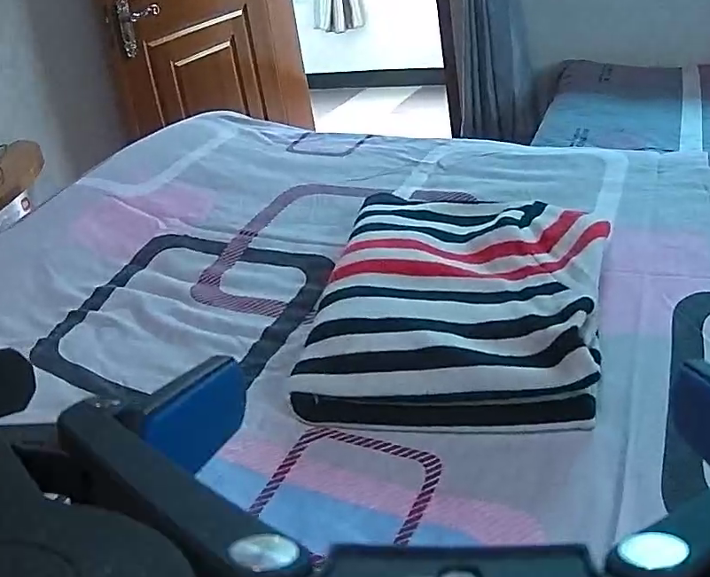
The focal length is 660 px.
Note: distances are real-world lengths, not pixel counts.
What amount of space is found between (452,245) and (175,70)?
1.862m

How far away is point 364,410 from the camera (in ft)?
1.538

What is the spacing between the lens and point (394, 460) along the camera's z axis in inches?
17.33

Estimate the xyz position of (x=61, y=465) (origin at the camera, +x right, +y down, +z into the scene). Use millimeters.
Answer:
(-45, 28, 92)

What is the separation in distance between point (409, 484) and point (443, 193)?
40.9cm

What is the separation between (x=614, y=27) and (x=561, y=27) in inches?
7.14

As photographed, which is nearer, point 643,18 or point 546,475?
point 546,475

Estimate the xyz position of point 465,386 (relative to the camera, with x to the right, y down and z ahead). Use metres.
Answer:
(0.073, 0.067, 0.440)

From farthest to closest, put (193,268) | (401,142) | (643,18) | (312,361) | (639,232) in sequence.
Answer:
(643,18), (401,142), (193,268), (639,232), (312,361)

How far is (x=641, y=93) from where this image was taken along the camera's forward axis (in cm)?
171.6

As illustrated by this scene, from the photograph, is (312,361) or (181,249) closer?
(312,361)

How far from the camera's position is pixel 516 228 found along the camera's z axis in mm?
576

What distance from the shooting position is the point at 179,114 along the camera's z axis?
2213 mm

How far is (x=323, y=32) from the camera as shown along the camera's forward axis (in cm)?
398.3

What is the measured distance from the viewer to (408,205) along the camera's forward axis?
0.681 m

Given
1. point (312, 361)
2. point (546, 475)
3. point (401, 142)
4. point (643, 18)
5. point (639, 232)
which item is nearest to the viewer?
point (546, 475)

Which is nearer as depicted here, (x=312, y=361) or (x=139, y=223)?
(x=312, y=361)

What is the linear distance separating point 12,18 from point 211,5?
78.4 centimetres

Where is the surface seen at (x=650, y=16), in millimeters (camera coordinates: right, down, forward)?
(944, -882, 1859)

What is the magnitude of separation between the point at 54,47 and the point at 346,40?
8.084 feet

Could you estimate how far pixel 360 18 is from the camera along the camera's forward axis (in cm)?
390.9

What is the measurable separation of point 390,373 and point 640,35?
1914 millimetres

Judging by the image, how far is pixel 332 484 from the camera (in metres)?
0.434
